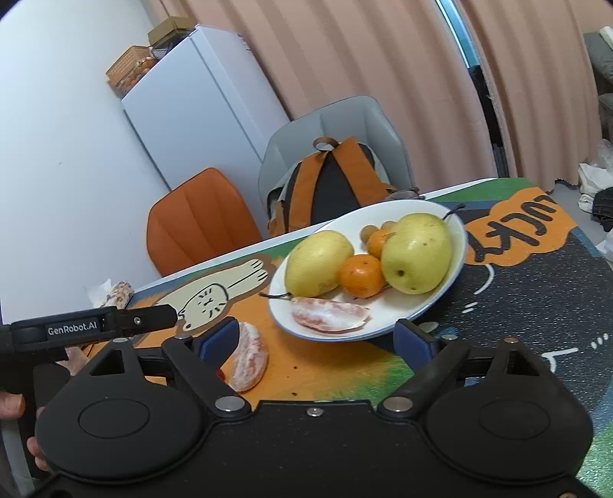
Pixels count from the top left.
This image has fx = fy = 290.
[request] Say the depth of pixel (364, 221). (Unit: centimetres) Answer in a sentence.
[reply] The depth of pixel (364, 221) is 35.2 centimetres.
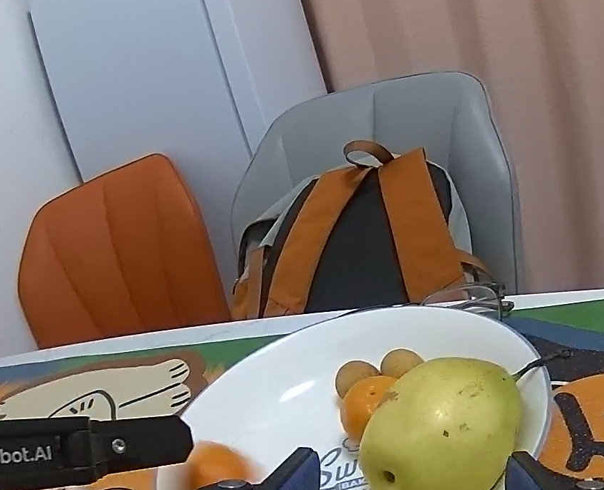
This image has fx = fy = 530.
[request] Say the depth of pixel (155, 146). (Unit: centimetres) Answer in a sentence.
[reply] The depth of pixel (155, 146) is 116.9 centimetres.
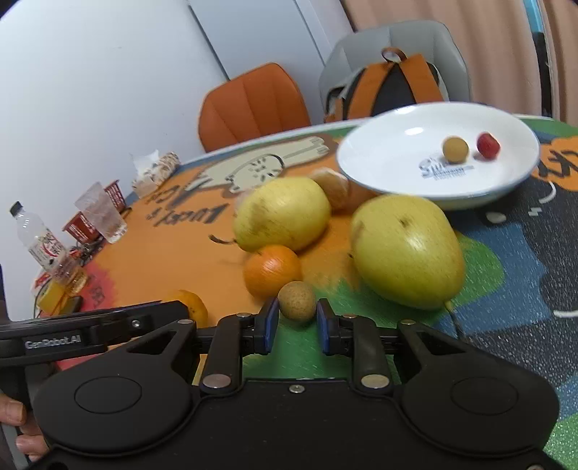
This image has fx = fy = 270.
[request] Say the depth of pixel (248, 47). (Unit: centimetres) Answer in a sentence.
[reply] The depth of pixel (248, 47) is 94.6 centimetres.
